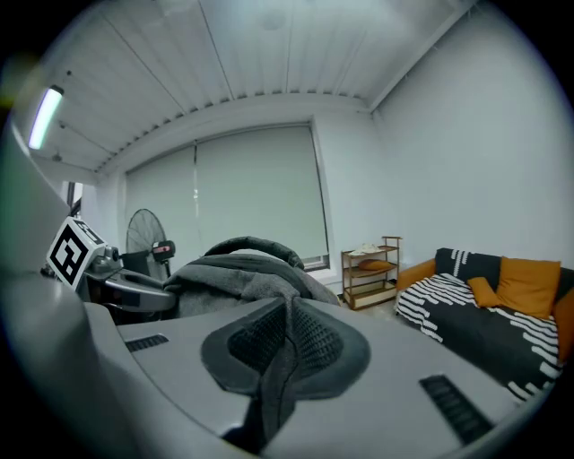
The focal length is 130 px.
Give me the depth of the spot at 333,229. Use meters.
=> About 2.0 meters.
Tell me if the spot at 293,114 is nearer to the camera than 3.4 meters. Answer yes or no.
=> Yes.
Judging from the image, how far is the spot at 194,161 from the spot at 293,114, in meters?
=> About 2.1 meters.
From this vantage point, how far off is the spot at 292,156, in meters?
=> About 2.2 meters.
